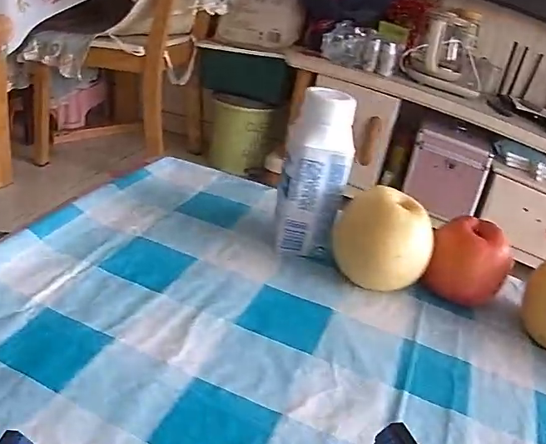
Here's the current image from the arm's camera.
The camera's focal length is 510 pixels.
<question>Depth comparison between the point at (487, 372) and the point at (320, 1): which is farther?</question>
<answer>the point at (320, 1)</answer>
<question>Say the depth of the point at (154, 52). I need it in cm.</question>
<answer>131 cm</answer>
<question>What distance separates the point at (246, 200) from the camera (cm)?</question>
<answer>50 cm</answer>
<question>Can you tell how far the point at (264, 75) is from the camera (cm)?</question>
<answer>153 cm</answer>
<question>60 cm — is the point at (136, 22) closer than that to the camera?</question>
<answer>nope</answer>
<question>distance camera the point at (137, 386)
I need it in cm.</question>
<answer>27 cm</answer>
